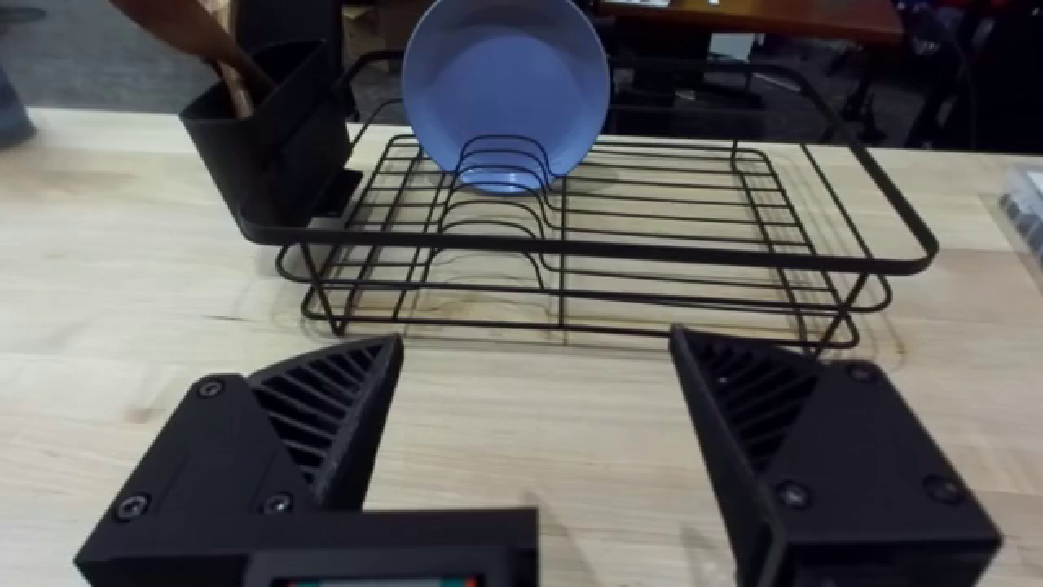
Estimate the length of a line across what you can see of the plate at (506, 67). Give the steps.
Actual size ≈ 17.5 cm
Edges: (403, 97), (608, 97)
Apparent size = 608 − 403 = 205 px
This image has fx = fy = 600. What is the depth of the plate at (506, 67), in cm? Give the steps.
Distance = focal length × actual size ÷ apparent size = 600 × 17.5 ÷ 205 = 51.2 cm
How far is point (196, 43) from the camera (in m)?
0.35
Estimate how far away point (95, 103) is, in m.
2.95
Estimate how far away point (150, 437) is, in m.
0.34
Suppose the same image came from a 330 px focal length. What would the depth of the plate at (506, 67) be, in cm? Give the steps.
Distance = focal length × actual size ÷ apparent size = 330 × 17.5 ÷ 205 = 28.2 cm
